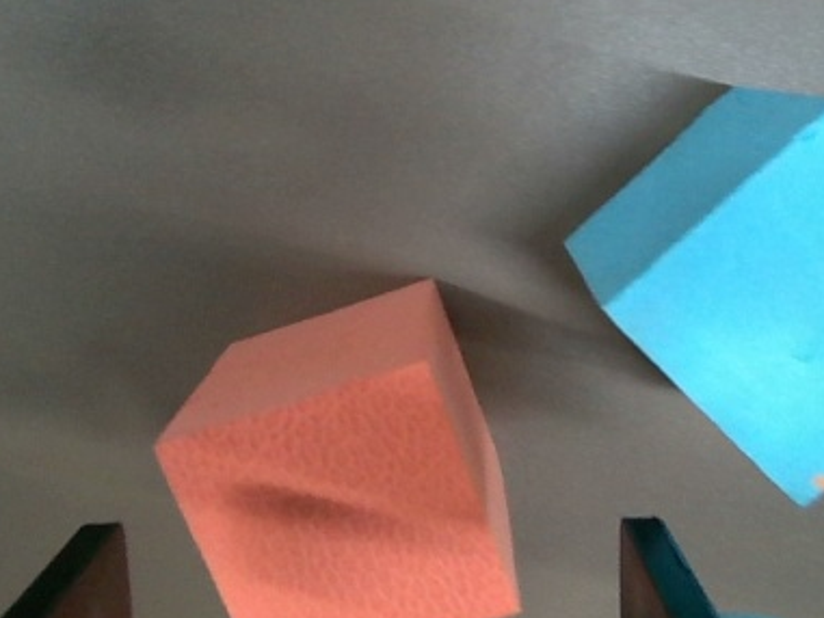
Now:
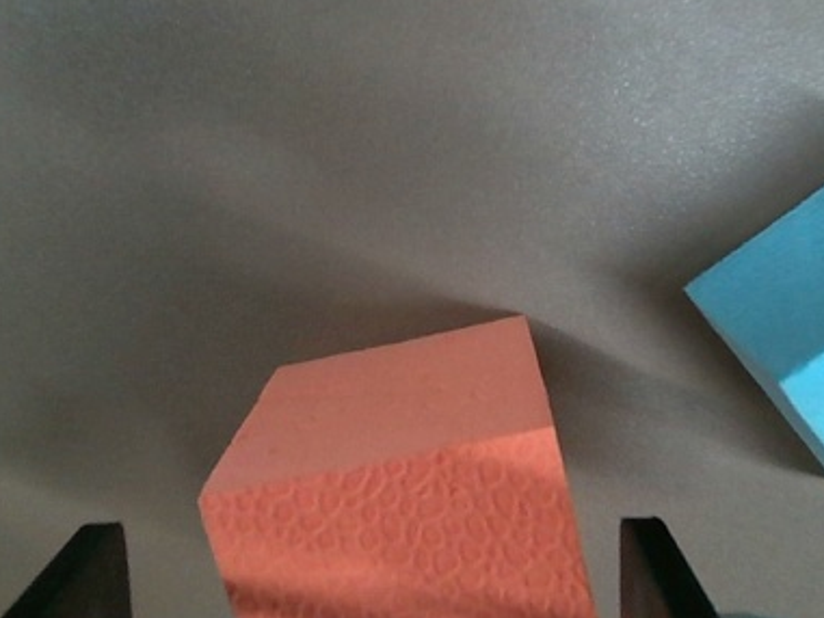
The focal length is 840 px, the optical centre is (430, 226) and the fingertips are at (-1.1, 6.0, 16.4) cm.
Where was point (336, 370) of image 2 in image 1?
[276, 340]
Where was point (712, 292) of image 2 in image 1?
[581, 242]
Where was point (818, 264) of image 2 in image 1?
[650, 209]
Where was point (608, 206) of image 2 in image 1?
[494, 178]
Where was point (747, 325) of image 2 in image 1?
[597, 265]
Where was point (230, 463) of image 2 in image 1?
[181, 418]
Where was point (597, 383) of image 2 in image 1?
[503, 331]
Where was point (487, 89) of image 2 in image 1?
[390, 85]
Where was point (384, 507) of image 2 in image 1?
[301, 438]
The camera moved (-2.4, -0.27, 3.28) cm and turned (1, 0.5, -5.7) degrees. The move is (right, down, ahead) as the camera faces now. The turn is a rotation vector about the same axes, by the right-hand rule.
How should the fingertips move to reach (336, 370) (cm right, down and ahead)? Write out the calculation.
In image 1: (276, 340)
Lens distortion: small
Without the rotation = (276, 340) rotated by (-1, -0.5, 5.7) degrees = (257, 339)
Shift in x = 257 - 336 = -79 px
Pixels from centre = 257 - 430 = -173 px
Depth = (focal length * move right - pixels from centre * move ahead) / shift = (840 * (-2.4) - (-173) * 3.28) / (-79) = (-2016 - (-567.44)) / (-79) = -1448.56 / (-79) = 18.3 cm
Right of the camera = (x - centre x) * depth / focal length = (336 - 430) * 18.3 / 840 = -2.0 cm
Down from the camera = (y - centre y) * depth / focal length = (370 - 226) * 18.3 / 840 = 3.1 cm
Offset = (right, down, depth) - fingertips = (-2.0, 3.1, 18.3) - (-1.1, 6.0, 16.4) = (-0.9, -2.9, 1.9) cm
Would the fingertips close on that exact spot? no
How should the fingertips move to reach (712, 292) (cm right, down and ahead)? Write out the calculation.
In image 1: (581, 242)
Lens distortion: small
Without the rotation = (581, 242) rotated by (-1, -0.5, 5.7) degrees = (570, 271)
Shift in x = 570 - 712 = -142 px
Pixels from centre = 570 - 430 = 140 px
Depth = (focal length * move right - pixels from centre * move ahead) / shift = (840 * (-2.4) - 140 * 3.28) / (-142) = (-2016 - 459.2) / (-142) = -2475.2 / (-142) = 17.4 cm
Right of the camera = (x - centre x) * depth / focal length = (712 - 430) * 17.4 / 840 = 5.8 cm
Down from the camera = (y - centre y) * depth / focal length = (292 - 226) * 17.4 / 840 = 1.4 cm
Offset = (right, down, depth) - fingertips = (5.8, 1.4, 17.4) - (-1.1, 6.0, 16.4) = (6.9, -4.6, 1.0) cm
Would the fingertips close on that exact spot? no
